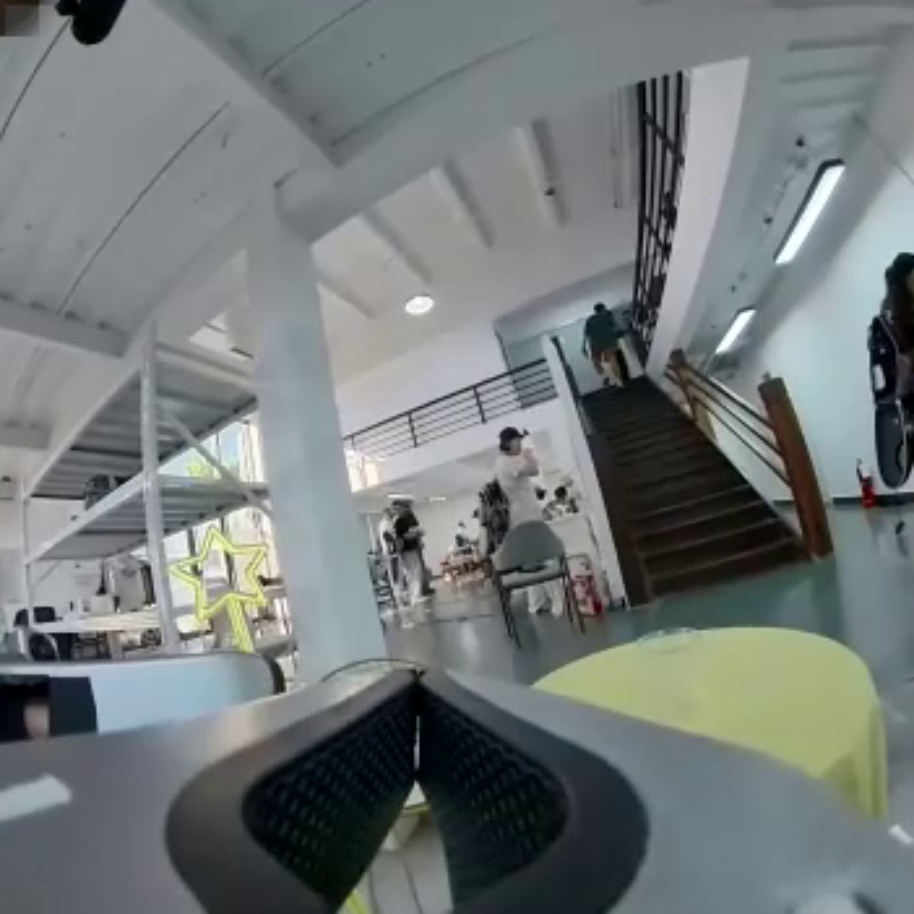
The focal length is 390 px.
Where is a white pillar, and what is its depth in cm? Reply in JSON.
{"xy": [305, 475], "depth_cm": 133.5}
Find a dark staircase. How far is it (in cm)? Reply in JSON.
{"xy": [678, 485], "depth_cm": 336.6}
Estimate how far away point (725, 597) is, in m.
2.064
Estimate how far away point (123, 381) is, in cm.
116.5
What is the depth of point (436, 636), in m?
3.272
